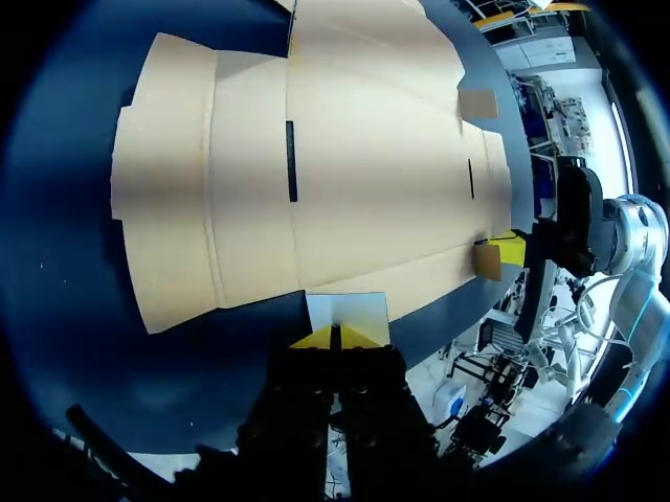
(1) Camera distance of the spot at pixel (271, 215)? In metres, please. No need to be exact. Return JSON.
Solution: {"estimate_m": 0.10}
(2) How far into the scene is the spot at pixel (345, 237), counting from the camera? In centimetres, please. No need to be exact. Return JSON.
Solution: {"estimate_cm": 12}
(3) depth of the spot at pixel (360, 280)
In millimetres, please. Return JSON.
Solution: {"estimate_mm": 132}
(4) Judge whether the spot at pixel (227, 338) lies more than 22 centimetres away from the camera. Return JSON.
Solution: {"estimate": false}
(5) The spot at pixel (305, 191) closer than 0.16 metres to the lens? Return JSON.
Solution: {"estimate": true}
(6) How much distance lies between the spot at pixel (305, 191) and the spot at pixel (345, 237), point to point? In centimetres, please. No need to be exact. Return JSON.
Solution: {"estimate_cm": 3}
